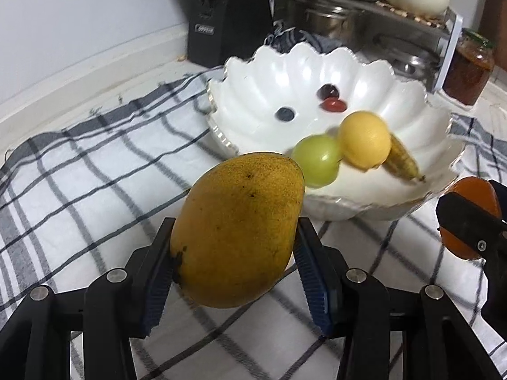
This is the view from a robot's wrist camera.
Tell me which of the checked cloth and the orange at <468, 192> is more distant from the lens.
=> The checked cloth
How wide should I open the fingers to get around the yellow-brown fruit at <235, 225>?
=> 44 millimeters
